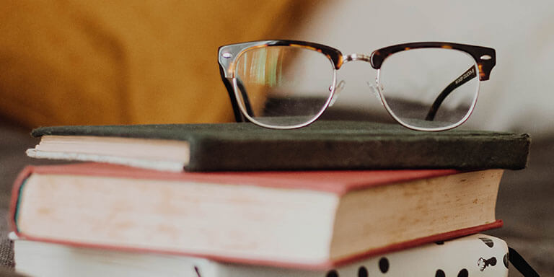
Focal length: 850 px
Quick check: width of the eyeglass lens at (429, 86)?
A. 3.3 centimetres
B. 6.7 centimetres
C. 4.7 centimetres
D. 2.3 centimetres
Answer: C.
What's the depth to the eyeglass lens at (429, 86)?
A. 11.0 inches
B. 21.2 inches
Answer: B.
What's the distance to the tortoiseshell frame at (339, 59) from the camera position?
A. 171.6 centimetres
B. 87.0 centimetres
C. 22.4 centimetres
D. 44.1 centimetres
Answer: D.
